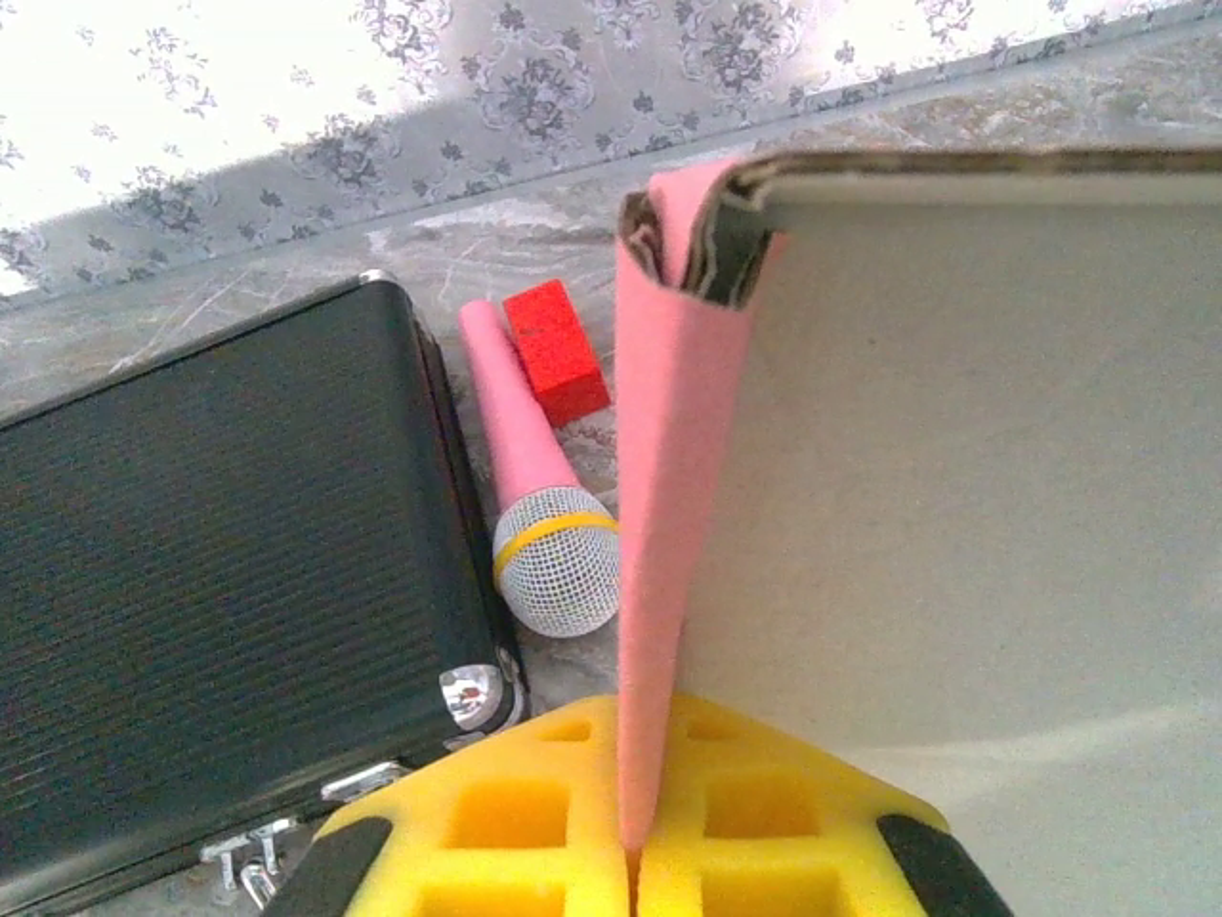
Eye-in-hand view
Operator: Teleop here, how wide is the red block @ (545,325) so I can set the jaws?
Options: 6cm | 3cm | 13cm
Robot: 3cm
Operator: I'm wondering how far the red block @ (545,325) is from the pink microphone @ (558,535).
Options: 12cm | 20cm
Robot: 12cm
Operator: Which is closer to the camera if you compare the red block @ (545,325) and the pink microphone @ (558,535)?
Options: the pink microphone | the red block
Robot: the pink microphone
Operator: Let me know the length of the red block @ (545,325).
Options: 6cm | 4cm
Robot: 6cm
